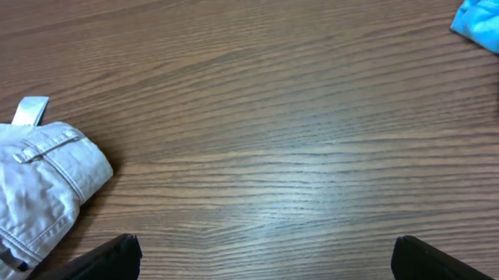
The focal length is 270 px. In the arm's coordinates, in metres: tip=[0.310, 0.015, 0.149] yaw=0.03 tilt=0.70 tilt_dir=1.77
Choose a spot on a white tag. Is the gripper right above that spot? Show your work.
White tag: pixel (30, 109)
Spot straight below the gripper: (291, 233)
Error right in the picture ≈ -0.322 m
Error up in the picture ≈ 0.145 m
Picture right, in the arm's axes = (cos(yaw), sin(yaw)) = (cos(0.03), sin(0.03)) = (1.000, 0.030)
Picture up, in the arm's axes = (-sin(yaw), cos(yaw)) = (-0.030, 1.000)
Move = error right × picture right + error up × picture up = -0.322 × (1.000, 0.030) + 0.145 × (-0.030, 1.000) = (-0.326, 0.135) m
New position = tip + move = (0.310, 0.015) + (-0.326, 0.135) = (-0.016, 0.150) m
Distance to move = √((-0.326)² + 0.135²) = 0.353 m
Lined up (within 0.02 m)? 0.353 ≥ 0.02, so no
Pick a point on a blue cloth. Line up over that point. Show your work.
Blue cloth: pixel (487, 18)
Spot straight below the gripper: (291, 233)
Error right in the picture ≈ 0.187 m
Error up in the picture ≈ 0.192 m
Picture right, in the arm's axes = (cos(yaw), sin(yaw)) = (cos(0.03), sin(0.03)) = (1.000, 0.030)
Picture up, in the arm's axes = (-sin(yaw), cos(yaw)) = (-0.030, 1.000)
Move = error right × picture right + error up × picture up = 0.187 × (1.000, 0.030) + 0.192 × (-0.030, 1.000) = (0.181, 0.198) m
New position = tip + move = (0.310, 0.015) + (0.181, 0.198) = (0.491, 0.213) m
Distance to move = √(0.181² + 0.198²) = 0.268 m
Lined up before moving (within 0.02 m)? 0.268 ≥ 0.02, so no
